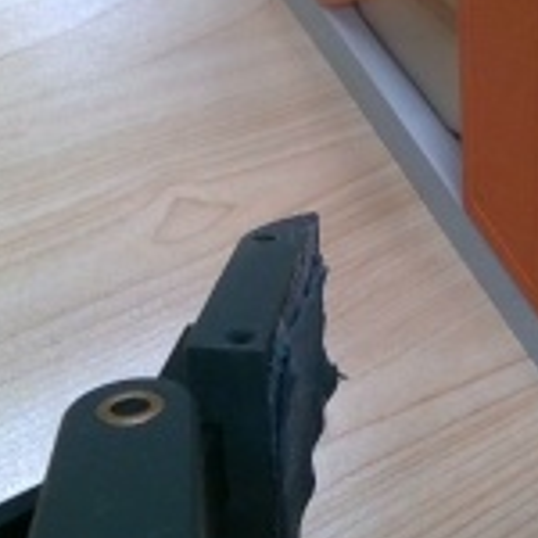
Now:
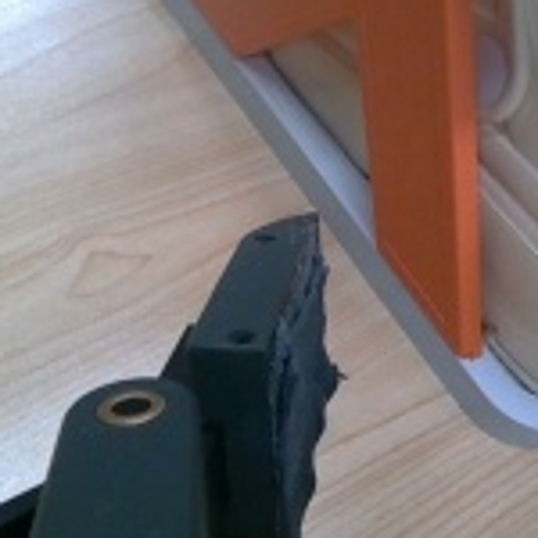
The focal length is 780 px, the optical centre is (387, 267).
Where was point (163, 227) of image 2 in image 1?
[246, 177]
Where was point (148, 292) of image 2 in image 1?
[232, 241]
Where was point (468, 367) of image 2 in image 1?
out of view
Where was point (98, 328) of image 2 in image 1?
[182, 275]
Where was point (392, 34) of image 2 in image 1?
out of view
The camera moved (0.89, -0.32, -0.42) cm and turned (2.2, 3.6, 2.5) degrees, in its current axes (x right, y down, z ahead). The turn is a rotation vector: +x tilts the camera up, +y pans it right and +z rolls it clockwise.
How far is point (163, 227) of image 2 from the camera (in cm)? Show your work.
In image 1: (246, 177)
Lens distortion: small
With the camera's turn undone = (246, 177) rotated by (-2.2, -3.6, -2.5) degrees = (192, 214)
Shift in x = 192 - 163 = 29 px
Pixels from centre = 192 - 387 = -195 px
Depth = (focal length * move right - pixels from centre * move ahead) / shift = (780 * 0.89 - (-195) * (-0.42)) / 29 = (694.2 - 81.9) / 29 = 612.3 / 29 = 21.1 cm
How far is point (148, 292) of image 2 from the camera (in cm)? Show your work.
In image 1: (232, 241)
Lens distortion: small
With the camera's turn undone = (232, 241) rotated by (-2.2, -3.6, -2.5) degrees = (180, 279)
Shift in x = 180 - 148 = 32 px
Pixels from centre = 180 - 387 = -207 px
Depth = (focal length * move right - pixels from centre * move ahead) / shift = (780 * 0.89 - (-207) * (-0.42)) / 32 = (694.2 - 86.94) / 32 = 607.26 / 32 = 19.0 cm
